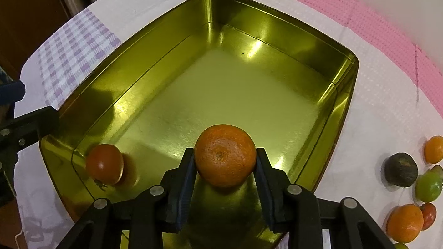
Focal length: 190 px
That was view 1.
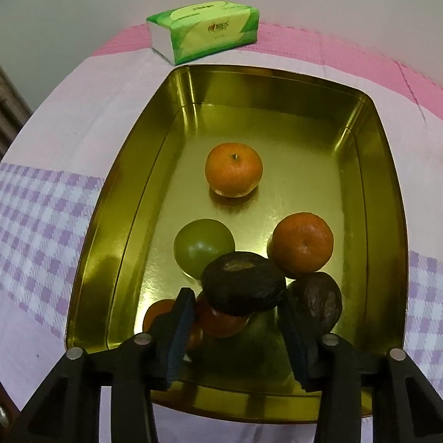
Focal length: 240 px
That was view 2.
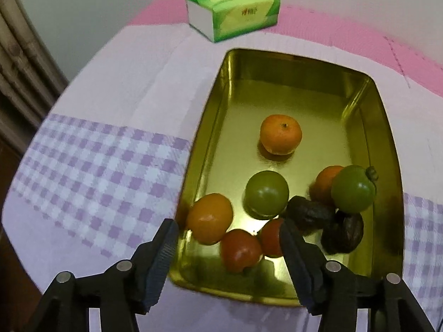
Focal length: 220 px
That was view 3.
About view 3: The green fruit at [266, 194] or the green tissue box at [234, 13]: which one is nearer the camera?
The green fruit is nearer.
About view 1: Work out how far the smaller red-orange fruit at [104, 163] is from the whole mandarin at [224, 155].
Around 9.2 centimeters.
